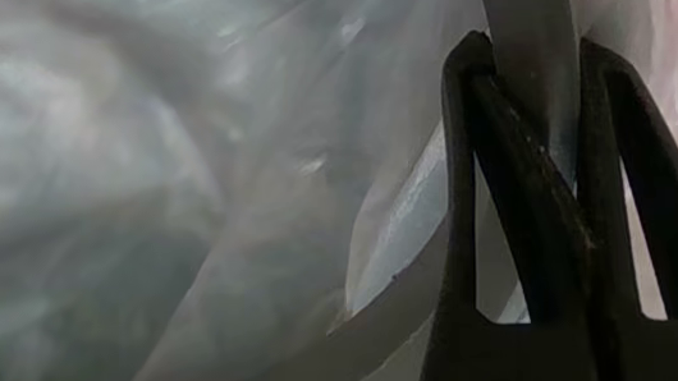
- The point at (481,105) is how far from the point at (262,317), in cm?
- 10.5 cm
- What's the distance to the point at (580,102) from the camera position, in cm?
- 11.1 cm
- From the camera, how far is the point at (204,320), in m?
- 0.208 m
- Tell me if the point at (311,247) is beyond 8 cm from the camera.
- yes
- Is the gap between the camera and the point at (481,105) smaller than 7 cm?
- no
